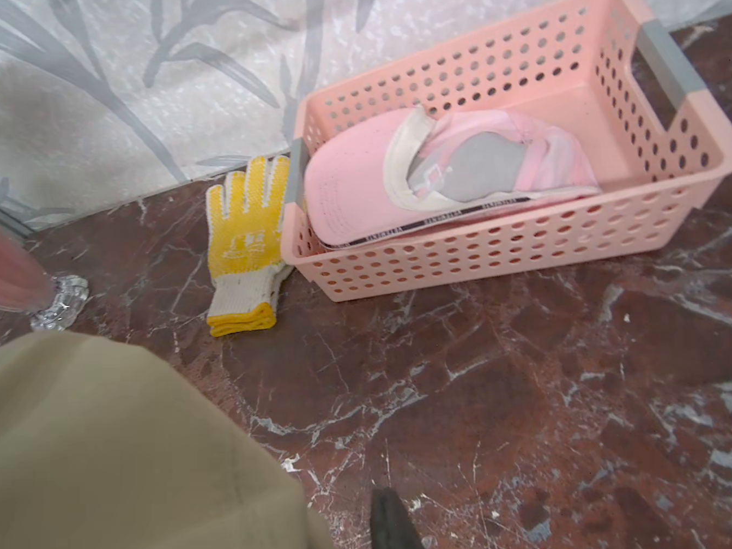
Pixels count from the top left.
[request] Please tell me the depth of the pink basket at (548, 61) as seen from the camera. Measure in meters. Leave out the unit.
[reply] 0.354
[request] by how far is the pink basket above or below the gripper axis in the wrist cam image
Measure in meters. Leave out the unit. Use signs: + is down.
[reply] -0.115
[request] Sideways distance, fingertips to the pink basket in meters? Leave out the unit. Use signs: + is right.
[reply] +0.203
